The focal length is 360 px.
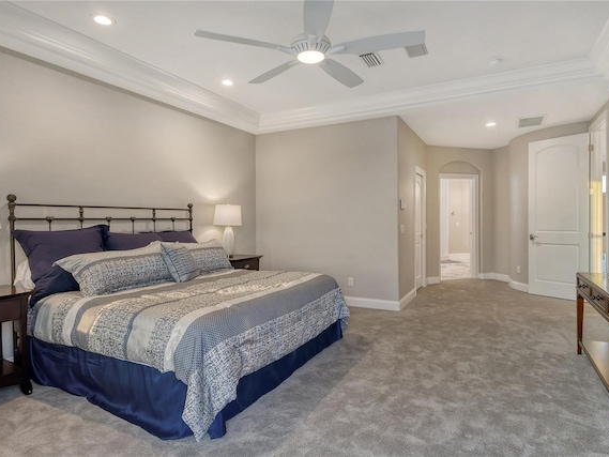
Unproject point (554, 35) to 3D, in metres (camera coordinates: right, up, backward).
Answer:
(2.12, 1.63, -2.96)

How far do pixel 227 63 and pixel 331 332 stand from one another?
9.26ft

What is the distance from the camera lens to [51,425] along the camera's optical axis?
2.15m

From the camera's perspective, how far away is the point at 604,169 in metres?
4.59

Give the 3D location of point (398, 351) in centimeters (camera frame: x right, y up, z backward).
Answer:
(85, -111, -319)

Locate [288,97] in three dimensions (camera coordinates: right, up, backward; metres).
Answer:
(-0.20, 1.64, -4.50)

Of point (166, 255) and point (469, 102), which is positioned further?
point (469, 102)

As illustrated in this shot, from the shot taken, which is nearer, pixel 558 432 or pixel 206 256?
pixel 558 432

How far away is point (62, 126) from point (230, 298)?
2275mm

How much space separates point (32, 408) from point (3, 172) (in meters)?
1.78

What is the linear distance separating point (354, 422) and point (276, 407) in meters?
0.51

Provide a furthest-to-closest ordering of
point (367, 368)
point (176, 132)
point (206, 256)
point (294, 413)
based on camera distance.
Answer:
1. point (176, 132)
2. point (206, 256)
3. point (367, 368)
4. point (294, 413)

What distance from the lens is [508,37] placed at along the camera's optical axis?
9.85ft

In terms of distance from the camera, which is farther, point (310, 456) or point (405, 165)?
point (405, 165)

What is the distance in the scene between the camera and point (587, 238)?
483 cm

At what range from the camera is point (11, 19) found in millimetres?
2702

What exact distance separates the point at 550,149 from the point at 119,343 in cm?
596

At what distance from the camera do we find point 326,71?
2839mm

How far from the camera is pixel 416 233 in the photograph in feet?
19.4

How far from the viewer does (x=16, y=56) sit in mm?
2947

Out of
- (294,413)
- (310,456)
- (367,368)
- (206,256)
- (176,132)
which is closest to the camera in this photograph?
(310,456)

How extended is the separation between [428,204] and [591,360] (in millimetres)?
4140

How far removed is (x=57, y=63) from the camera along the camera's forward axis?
3.15m
